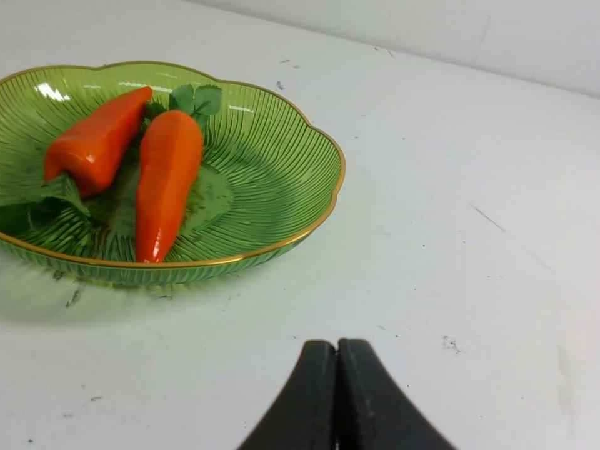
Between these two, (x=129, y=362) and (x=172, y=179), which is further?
(x=172, y=179)

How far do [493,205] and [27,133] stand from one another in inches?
13.86

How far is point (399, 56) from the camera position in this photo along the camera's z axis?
27.79 inches

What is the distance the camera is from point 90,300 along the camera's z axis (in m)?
0.307

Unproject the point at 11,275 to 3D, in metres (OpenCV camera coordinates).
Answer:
(-0.156, 0.028, 0.313)

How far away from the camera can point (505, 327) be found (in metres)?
0.342

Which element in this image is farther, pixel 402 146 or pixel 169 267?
pixel 402 146

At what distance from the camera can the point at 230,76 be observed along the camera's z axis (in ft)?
1.889

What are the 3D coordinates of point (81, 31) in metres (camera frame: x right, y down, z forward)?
(-0.226, -0.201, 0.603)

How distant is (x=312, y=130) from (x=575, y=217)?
0.229 metres

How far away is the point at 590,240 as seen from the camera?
436 mm

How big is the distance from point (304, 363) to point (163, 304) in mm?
225

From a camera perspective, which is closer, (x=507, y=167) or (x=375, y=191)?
(x=375, y=191)

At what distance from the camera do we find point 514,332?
340mm

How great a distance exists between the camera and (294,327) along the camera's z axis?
315 millimetres

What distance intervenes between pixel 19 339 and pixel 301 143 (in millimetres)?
234

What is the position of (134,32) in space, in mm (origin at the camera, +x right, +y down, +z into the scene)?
(-179, -207, 625)

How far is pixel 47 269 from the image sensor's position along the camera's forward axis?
1.052 feet

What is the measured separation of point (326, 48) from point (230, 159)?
12.20 inches

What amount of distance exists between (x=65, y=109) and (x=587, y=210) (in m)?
0.421

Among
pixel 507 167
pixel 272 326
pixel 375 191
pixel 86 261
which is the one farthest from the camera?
pixel 507 167

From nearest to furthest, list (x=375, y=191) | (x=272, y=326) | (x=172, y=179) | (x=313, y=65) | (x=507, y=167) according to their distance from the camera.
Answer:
(x=272, y=326), (x=172, y=179), (x=375, y=191), (x=507, y=167), (x=313, y=65)

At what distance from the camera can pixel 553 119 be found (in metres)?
0.621
